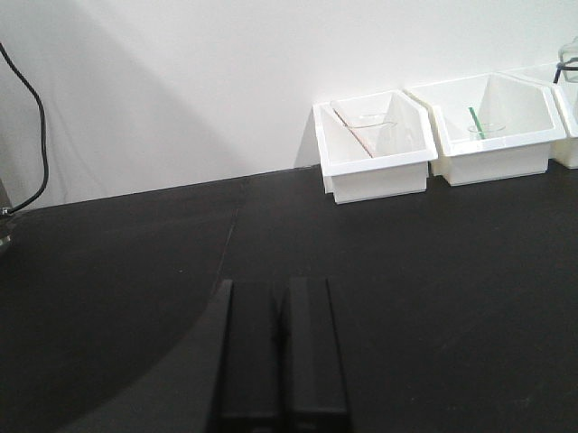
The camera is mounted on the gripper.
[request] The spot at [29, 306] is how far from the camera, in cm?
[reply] The spot at [29, 306] sits about 53.8 cm away.
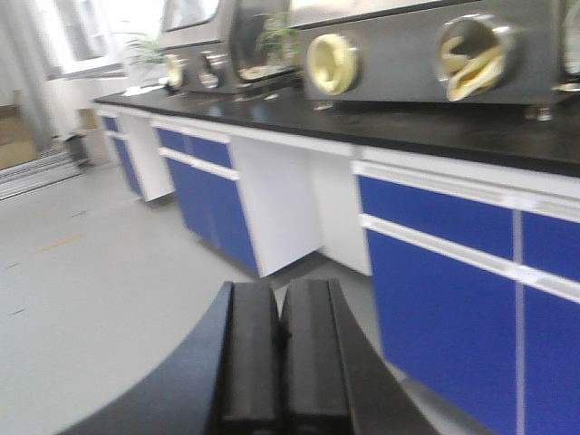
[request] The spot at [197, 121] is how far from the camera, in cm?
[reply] The spot at [197, 121] sits about 172.6 cm away.
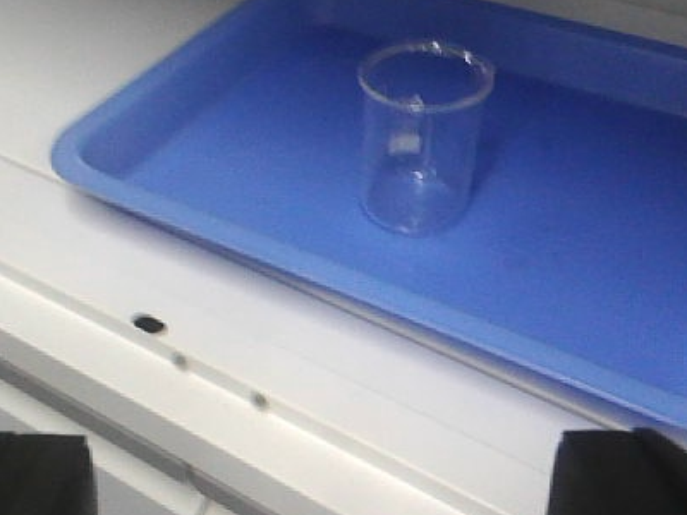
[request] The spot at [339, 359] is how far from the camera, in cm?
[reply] The spot at [339, 359] sits about 35.6 cm away.
